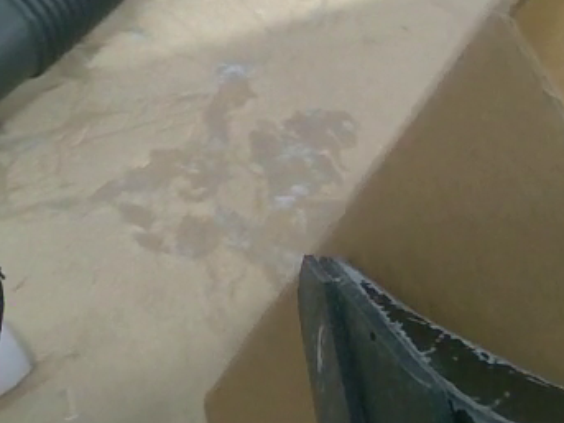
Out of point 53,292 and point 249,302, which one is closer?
point 53,292

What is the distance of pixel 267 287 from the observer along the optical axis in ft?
0.918

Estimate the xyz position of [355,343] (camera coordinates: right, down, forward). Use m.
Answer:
(0.011, 0.021, 0.117)

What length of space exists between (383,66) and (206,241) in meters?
0.147

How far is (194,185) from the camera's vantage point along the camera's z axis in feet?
0.951

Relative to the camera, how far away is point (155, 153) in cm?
29.1

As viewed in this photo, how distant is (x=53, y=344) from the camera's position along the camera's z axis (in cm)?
23.9

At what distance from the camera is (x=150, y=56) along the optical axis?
1.035ft

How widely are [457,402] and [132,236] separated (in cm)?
20.5

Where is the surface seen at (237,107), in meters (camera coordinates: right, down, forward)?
(-0.021, -0.047, 0.319)

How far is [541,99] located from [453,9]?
31.5 centimetres

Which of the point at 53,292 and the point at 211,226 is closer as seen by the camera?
the point at 53,292

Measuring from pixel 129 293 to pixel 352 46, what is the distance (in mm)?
184

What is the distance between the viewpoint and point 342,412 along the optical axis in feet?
0.411

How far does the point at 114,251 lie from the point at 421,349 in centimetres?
18.3

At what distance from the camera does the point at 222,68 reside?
327mm

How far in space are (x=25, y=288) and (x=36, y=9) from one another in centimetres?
10.4

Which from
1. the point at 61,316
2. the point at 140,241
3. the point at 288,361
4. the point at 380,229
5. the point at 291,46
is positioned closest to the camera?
the point at 380,229

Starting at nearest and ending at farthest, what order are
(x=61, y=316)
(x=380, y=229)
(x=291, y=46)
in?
1. (x=380, y=229)
2. (x=61, y=316)
3. (x=291, y=46)

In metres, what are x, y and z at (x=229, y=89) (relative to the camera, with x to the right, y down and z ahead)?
(-0.025, -0.056, 0.323)

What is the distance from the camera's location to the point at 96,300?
0.251m

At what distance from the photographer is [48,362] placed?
0.772ft

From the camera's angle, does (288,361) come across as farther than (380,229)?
Yes
